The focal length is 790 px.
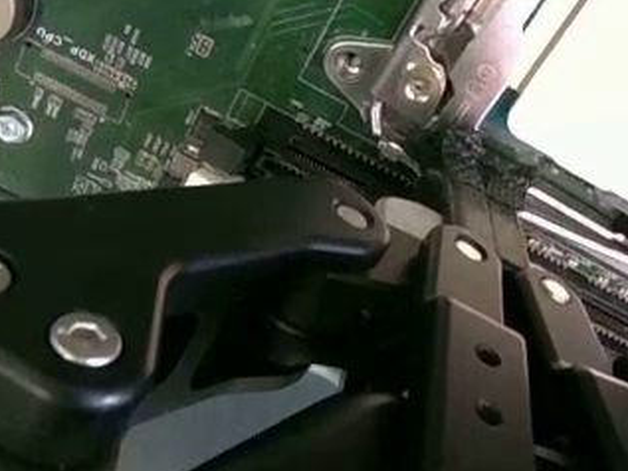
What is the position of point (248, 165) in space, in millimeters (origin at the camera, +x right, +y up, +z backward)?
(-12, 13, -146)

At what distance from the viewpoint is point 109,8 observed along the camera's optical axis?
149mm

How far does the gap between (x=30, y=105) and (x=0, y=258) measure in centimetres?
9.1

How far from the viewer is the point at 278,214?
4.11 inches

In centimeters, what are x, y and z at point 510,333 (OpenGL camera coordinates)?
(2.5, -1.2, -9.7)

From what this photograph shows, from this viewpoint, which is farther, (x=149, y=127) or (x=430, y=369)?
(x=149, y=127)

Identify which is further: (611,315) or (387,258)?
(611,315)

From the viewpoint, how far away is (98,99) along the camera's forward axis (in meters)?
0.159

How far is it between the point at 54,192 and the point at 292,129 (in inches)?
2.19

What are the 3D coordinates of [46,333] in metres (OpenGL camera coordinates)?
(-0.024, -0.009, -0.073)

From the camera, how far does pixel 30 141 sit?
6.57 inches

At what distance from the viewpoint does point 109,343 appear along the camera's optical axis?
0.246 ft

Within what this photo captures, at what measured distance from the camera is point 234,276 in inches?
3.75

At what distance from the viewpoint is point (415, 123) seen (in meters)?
0.146

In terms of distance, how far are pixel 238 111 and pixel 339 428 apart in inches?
3.49

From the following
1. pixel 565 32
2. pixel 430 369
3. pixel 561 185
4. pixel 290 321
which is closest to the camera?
pixel 430 369

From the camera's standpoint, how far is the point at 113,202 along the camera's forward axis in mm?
93

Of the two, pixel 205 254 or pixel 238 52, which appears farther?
pixel 238 52

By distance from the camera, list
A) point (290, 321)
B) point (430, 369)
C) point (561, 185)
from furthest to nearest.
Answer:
1. point (561, 185)
2. point (290, 321)
3. point (430, 369)

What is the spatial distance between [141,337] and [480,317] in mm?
42

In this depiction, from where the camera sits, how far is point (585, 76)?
13.3 cm

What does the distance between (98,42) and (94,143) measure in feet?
0.071
